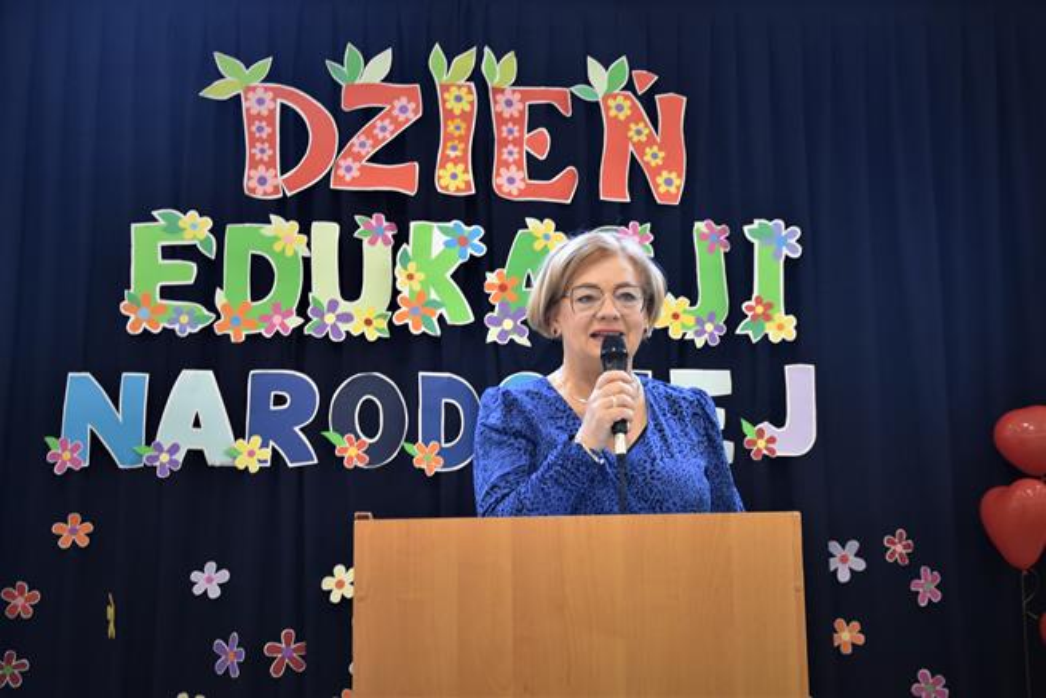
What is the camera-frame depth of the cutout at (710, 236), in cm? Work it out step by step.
Edge pixels: (695, 233), (729, 233)
True span parallel to the image plane ≈ 7.8 cm
Apparent span = 729 - 695 = 34 px
Focal length ≈ 1220 px
Distance = focal length * true span / apparent span = 1220 * 7.8 / 34 = 279.9 cm
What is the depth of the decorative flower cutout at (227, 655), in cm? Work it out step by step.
Edge pixels: (234, 631), (234, 678)
True span parallel to the image plane ≈ 10.3 cm
Apparent span = 678 - 631 = 47 px
Distance = focal length * true span / apparent span = 1220 * 10.3 / 47 = 267.4 cm
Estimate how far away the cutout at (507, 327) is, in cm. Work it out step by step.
Edge pixels: (484, 324), (527, 324)
True span parallel to the image plane ≈ 9.6 cm
Apparent span = 527 - 484 = 43 px
Distance = focal length * true span / apparent span = 1220 * 9.6 / 43 = 272.4 cm
